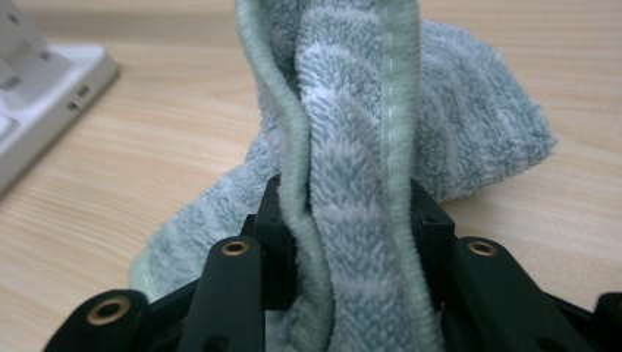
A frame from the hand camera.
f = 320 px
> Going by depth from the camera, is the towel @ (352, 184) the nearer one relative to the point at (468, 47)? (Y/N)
Y
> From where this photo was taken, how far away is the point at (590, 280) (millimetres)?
The camera is 105 millimetres from the point at (590, 280).
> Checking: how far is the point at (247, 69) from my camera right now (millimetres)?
It's roughly 203 millimetres from the lens.
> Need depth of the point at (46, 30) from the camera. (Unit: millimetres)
288 millimetres, roughly.
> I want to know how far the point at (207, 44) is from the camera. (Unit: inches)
9.0 inches, roughly.
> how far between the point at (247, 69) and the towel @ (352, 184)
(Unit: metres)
I get 0.161 metres.
